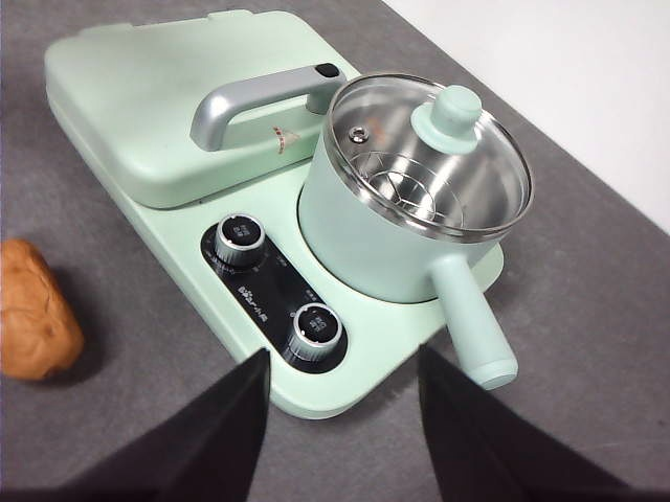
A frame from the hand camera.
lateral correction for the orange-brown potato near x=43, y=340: Left.
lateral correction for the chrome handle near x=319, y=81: Left.
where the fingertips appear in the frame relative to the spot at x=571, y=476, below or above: Above.
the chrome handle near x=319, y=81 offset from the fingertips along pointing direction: 29 cm.
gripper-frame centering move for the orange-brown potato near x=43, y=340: 18 cm left / 8 cm down.
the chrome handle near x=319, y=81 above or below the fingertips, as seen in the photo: Above.
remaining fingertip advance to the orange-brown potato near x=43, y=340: 14 cm.
